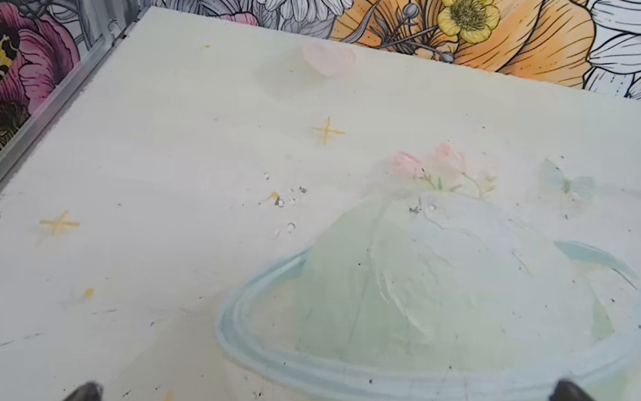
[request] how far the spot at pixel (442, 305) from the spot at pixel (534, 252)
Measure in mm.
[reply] 86 mm
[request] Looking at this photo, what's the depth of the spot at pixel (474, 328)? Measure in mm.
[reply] 282 mm
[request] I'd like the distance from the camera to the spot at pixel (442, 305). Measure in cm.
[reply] 28.9 cm
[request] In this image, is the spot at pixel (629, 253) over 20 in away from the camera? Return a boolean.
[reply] false
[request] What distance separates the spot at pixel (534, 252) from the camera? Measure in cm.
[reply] 32.0 cm
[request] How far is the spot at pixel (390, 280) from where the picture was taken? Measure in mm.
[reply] 297 mm
